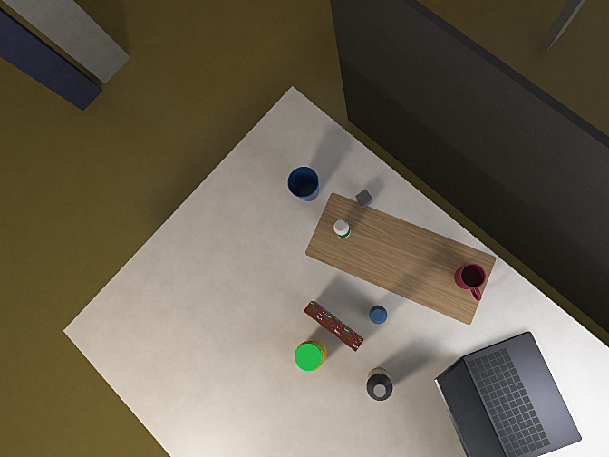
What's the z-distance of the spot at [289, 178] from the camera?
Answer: 1.27 m.
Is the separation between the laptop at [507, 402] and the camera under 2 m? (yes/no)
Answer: Yes.
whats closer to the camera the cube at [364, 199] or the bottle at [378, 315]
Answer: The bottle.
